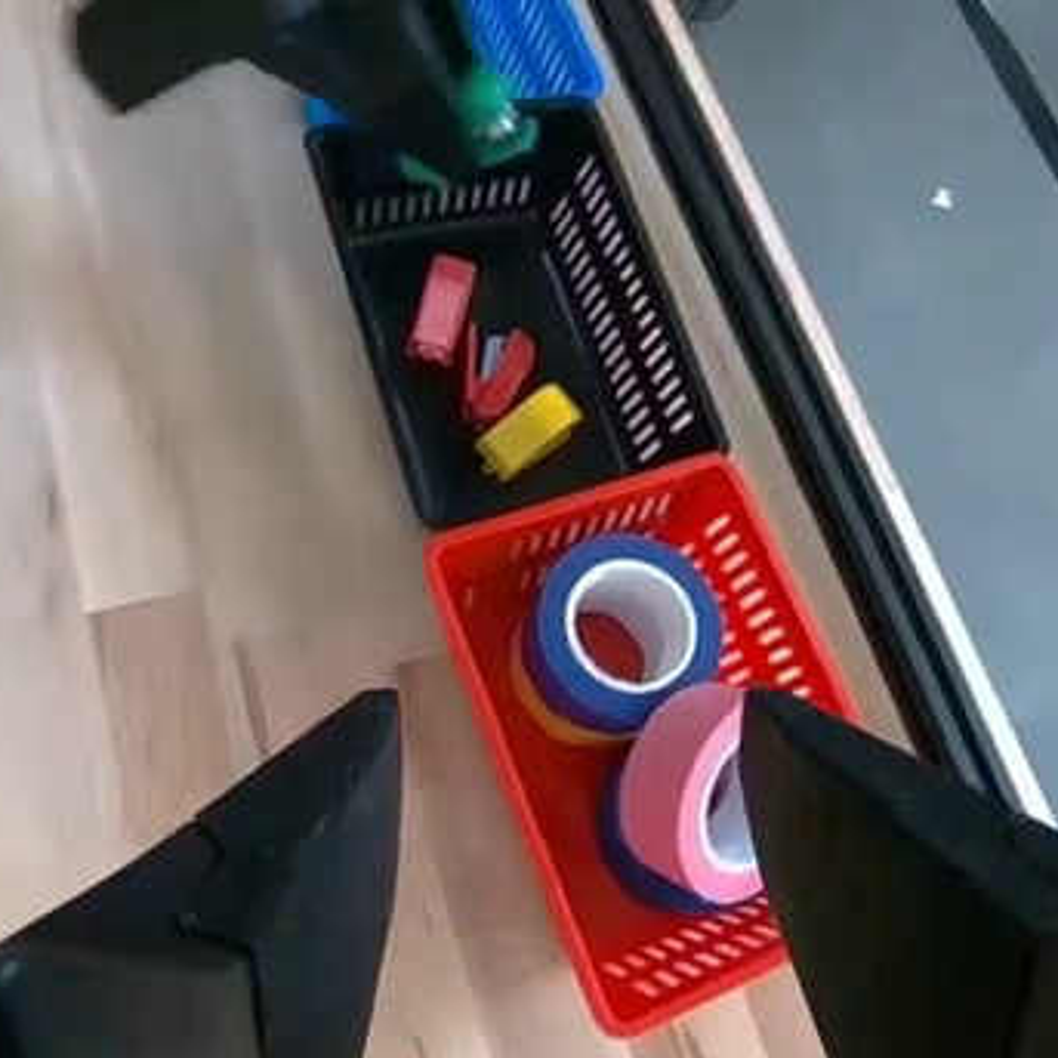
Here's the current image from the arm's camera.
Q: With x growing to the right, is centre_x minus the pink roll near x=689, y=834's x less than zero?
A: yes
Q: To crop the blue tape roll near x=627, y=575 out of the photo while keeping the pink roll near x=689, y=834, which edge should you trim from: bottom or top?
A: top
